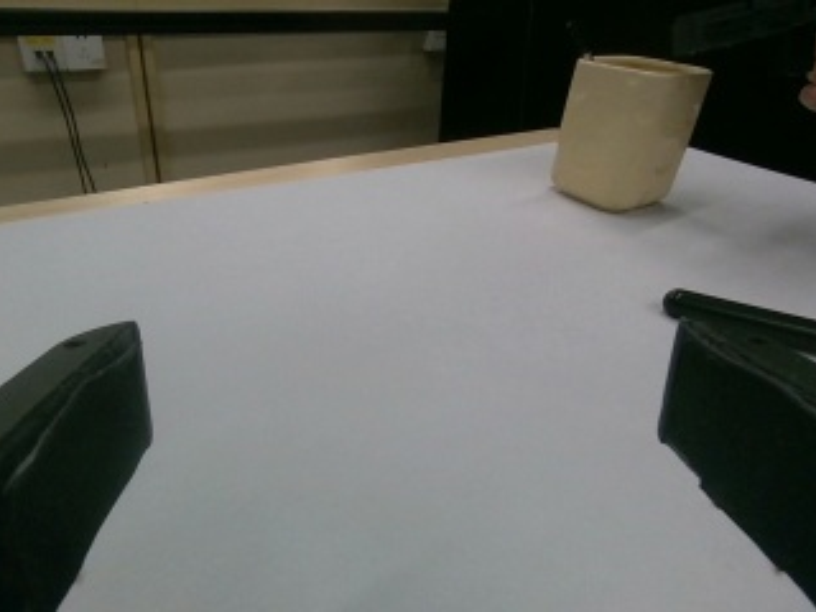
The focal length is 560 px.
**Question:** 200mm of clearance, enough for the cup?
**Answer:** yes

